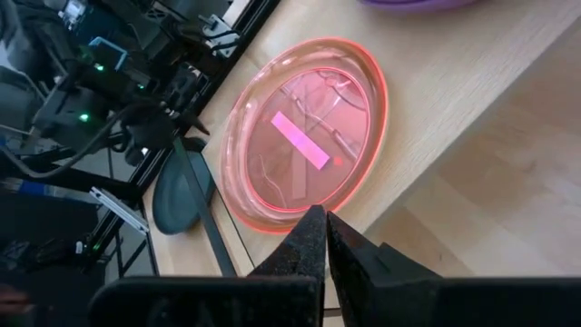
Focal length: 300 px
### The point at x=527, y=222 is how far from the camera?
A: 2.3 inches
B: 19.8 inches
C: 9.7 inches
D: 4.7 inches
C: 9.7 inches

### depth from camera for the point at x=50, y=39
A: 14.2 inches
B: 38.3 inches
C: 23.3 inches
A: 14.2 inches

### Is the point at x=309, y=118 further away from the camera than the point at x=244, y=299?
A: Yes
B: No
A: Yes

### How distant is the point at x=309, y=118 from the point at x=471, y=272?
A: 4.8 inches
B: 12.7 inches
C: 7.8 inches
D: 3.0 inches
C: 7.8 inches

